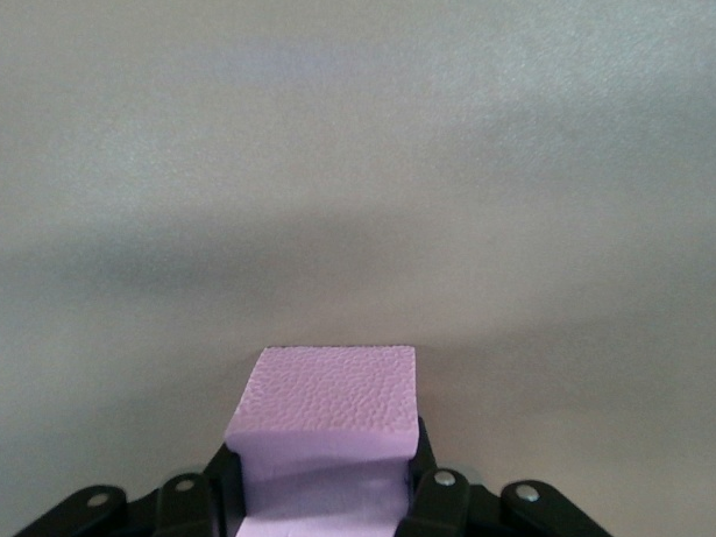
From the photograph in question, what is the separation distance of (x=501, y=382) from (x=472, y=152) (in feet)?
0.300

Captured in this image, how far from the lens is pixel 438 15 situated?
5.96 inches

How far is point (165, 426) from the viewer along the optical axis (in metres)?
0.196

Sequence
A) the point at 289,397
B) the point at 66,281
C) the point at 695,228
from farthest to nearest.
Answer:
1. the point at 66,281
2. the point at 695,228
3. the point at 289,397

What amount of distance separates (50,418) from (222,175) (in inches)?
5.40

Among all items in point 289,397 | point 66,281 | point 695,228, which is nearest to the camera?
point 289,397

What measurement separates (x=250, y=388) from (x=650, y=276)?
150 mm

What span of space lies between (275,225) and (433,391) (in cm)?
9.2

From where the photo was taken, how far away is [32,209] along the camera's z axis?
0.177 metres

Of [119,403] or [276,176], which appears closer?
[276,176]

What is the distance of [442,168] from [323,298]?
0.067 meters

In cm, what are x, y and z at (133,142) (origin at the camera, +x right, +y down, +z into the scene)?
(-8.4, -4.7, 16.9)

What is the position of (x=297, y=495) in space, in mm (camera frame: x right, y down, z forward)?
(-18, 67, 131)

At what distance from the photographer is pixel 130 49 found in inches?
6.34

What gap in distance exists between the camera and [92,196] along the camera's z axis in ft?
0.572

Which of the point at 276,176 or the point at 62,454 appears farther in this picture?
the point at 62,454

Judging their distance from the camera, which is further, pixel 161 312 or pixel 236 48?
pixel 161 312

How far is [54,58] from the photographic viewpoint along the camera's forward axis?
163 millimetres

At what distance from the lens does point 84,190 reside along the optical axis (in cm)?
17.4

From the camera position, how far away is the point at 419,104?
0.158 m

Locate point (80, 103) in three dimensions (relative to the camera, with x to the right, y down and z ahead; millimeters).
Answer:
(-103, -61, 166)

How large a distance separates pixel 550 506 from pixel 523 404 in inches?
3.37

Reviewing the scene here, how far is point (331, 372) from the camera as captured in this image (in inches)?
6.12
